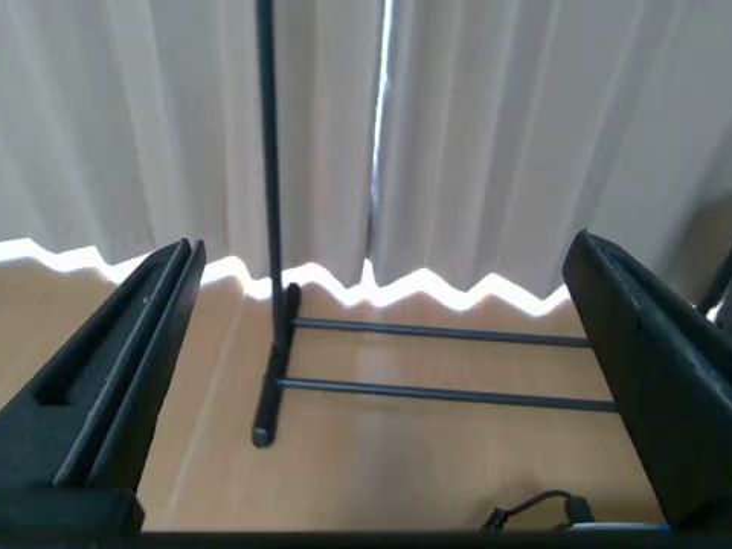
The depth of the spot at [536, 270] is 110.6 cm.
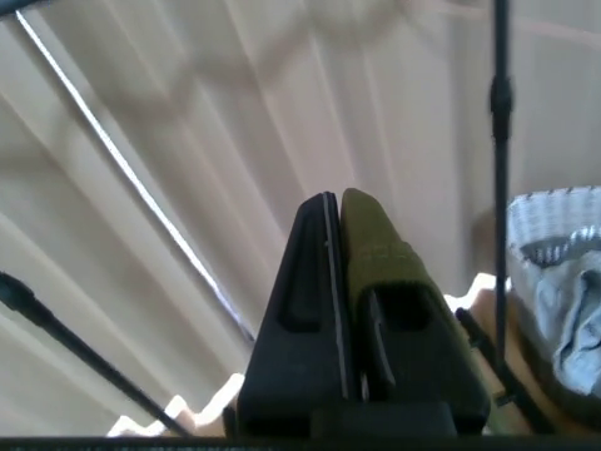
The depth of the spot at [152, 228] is 79.7 cm.
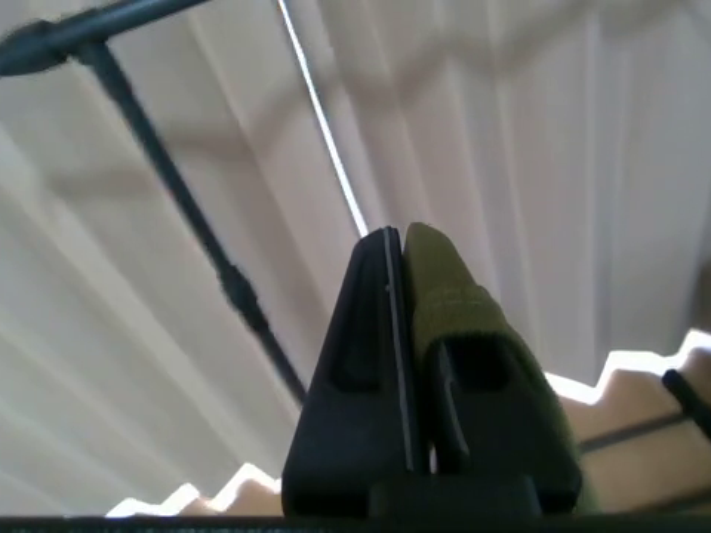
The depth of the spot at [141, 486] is 120.8 cm.
